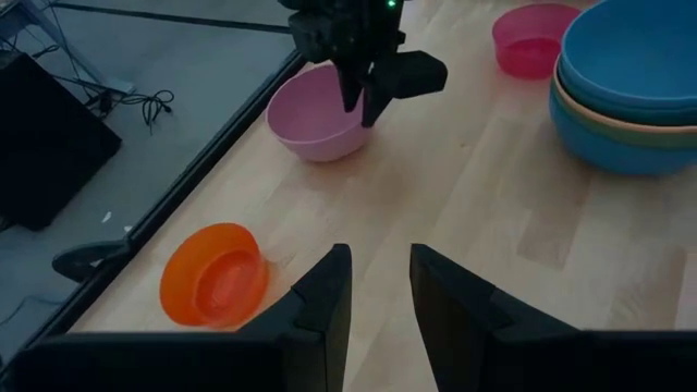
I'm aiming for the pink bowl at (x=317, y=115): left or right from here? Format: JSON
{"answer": "left"}

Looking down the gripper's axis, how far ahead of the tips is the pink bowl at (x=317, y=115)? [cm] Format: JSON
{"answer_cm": 42}

